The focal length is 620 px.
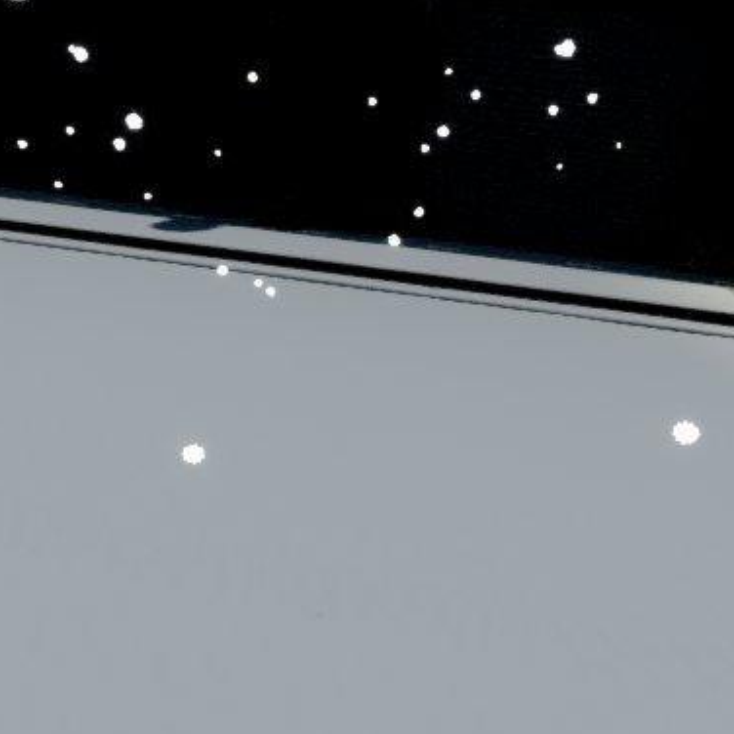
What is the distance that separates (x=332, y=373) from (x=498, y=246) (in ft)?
23.0

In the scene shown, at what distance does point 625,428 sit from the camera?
563 centimetres

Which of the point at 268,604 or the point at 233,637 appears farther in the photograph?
the point at 268,604

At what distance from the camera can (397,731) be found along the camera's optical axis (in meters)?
2.67

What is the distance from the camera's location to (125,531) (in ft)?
12.5

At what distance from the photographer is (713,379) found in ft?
22.9

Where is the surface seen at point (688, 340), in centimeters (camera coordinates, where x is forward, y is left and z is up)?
(832, -438, 35)

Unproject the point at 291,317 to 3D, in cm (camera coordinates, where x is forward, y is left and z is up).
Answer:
(799, 94, 62)

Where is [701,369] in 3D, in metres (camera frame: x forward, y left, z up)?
(7.26, -3.99, -0.04)

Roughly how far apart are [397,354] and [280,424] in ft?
7.07

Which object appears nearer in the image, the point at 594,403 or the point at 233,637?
the point at 233,637

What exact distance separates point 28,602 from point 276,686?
4.59 feet

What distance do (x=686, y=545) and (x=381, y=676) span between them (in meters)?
2.35

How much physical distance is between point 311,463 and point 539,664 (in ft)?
7.30

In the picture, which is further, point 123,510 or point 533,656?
point 123,510

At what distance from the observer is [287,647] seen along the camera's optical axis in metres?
3.05

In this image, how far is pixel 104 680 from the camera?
2.83 meters

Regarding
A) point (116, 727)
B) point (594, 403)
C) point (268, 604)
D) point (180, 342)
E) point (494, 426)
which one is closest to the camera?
point (116, 727)

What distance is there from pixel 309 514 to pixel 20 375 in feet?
11.0

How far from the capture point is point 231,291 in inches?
349

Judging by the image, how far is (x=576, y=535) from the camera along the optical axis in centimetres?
404

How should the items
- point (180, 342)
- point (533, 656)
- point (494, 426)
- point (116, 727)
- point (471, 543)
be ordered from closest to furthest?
point (116, 727) < point (533, 656) < point (471, 543) < point (494, 426) < point (180, 342)

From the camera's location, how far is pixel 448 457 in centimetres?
490
